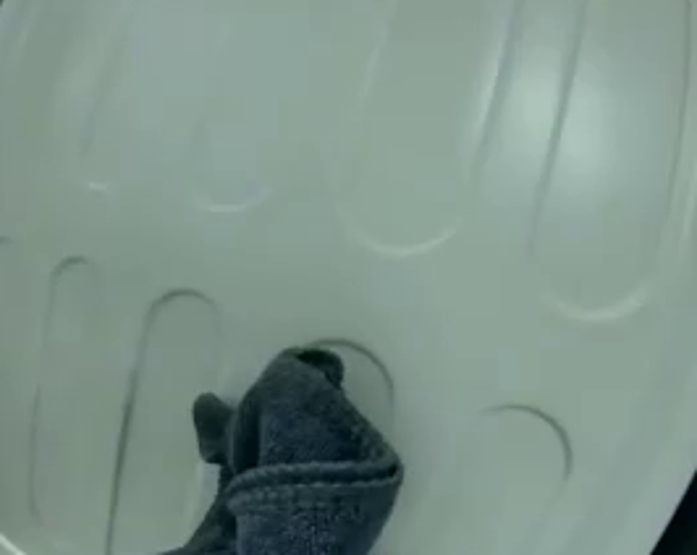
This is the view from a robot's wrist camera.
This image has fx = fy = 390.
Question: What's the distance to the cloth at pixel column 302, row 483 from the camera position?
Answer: 84 mm

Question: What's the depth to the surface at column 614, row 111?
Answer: 116 mm

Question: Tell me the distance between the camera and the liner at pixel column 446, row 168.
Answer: 125 mm

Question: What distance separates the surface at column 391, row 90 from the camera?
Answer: 131 mm

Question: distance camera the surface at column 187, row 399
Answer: 132 mm

